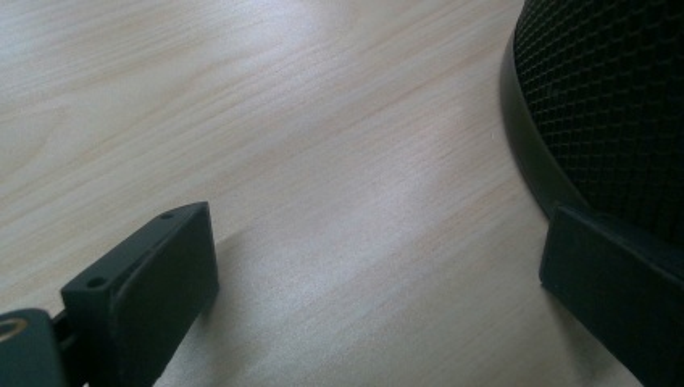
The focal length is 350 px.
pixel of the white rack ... white rack not found
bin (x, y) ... (605, 104)
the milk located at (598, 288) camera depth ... not in frame
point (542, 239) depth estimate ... 11.0 centimeters
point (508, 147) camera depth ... 12.5 centimeters
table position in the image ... (323, 145)
